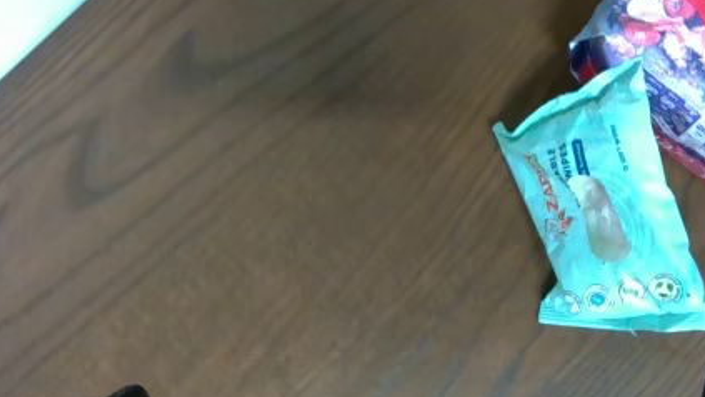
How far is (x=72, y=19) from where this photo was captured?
1.196ft

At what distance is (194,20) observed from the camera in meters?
0.346

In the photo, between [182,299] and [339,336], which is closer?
[339,336]

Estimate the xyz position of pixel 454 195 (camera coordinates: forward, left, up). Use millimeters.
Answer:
(291, -56, 1)

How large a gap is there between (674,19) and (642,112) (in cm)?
4.3

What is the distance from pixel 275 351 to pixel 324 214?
7.9 cm

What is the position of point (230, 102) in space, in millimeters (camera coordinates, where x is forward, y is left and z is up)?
(331, 70, 56)

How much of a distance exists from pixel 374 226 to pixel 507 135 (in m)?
0.087

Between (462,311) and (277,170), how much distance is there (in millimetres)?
130

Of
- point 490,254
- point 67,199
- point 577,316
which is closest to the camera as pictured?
point 577,316

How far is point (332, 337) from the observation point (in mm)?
292

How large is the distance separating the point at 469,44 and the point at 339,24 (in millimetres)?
77

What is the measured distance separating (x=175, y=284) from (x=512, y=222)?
0.629 ft

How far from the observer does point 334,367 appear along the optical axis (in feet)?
0.948

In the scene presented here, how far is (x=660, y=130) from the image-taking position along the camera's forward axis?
246mm

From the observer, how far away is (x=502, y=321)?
0.896 ft

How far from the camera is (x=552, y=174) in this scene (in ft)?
0.837

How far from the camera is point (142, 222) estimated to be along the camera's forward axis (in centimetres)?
32.9

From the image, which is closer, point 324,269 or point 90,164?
point 324,269

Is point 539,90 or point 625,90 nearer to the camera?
point 625,90

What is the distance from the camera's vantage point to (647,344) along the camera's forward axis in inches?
10.03

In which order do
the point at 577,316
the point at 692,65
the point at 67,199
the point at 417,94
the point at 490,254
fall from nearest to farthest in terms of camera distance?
the point at 692,65
the point at 577,316
the point at 490,254
the point at 417,94
the point at 67,199

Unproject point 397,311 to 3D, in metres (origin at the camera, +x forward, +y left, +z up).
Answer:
(0.286, -0.025, -0.060)
